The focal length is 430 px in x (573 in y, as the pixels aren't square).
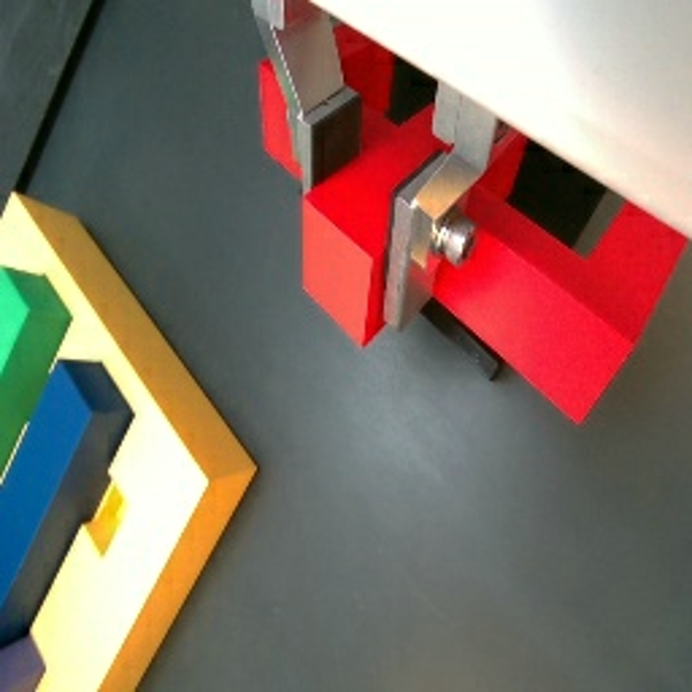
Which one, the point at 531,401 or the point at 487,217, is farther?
the point at 531,401

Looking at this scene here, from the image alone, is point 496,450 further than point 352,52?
Yes

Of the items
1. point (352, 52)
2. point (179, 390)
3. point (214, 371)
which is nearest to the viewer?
point (352, 52)

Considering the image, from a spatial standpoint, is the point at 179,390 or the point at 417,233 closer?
the point at 417,233

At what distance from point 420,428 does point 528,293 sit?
11.8 centimetres

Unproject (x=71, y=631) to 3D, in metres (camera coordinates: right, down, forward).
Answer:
(-0.165, 0.132, 0.260)

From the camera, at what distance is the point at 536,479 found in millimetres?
221

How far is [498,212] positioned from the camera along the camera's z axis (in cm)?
14.8

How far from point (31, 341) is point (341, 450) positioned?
0.657 ft

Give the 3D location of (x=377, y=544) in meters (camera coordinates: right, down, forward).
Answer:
(0.023, 0.087, 0.249)

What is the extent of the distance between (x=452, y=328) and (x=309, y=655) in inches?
6.99

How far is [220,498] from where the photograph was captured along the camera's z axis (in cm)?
25.3

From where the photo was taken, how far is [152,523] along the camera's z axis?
0.243m

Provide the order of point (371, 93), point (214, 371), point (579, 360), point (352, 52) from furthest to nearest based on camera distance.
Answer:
1. point (214, 371)
2. point (371, 93)
3. point (352, 52)
4. point (579, 360)

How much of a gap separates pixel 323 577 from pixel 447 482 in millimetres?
89

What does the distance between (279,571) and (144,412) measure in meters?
0.112

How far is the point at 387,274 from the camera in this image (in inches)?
5.42

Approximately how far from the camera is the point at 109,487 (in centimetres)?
27.1

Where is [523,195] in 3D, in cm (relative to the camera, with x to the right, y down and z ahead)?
(9.4, -5.9, 21.4)

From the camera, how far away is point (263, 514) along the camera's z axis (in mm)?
277

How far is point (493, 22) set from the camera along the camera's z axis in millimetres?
65

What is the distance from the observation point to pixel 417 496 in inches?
9.55

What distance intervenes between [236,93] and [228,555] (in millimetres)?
245
